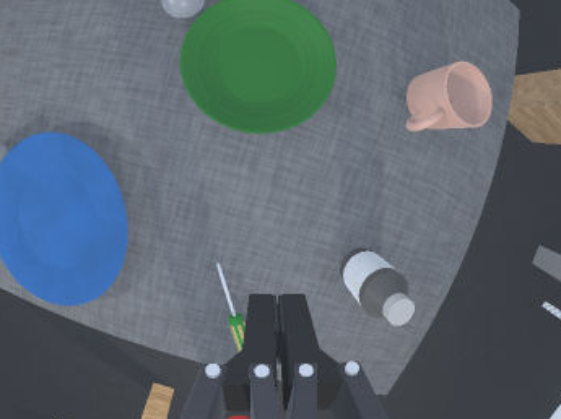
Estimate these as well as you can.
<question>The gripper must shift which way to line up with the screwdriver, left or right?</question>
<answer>Left.</answer>
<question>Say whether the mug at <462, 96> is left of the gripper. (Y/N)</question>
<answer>N.</answer>
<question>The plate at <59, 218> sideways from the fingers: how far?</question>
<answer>Left: 262 millimetres.</answer>
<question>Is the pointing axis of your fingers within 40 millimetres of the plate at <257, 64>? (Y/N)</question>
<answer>N.</answer>
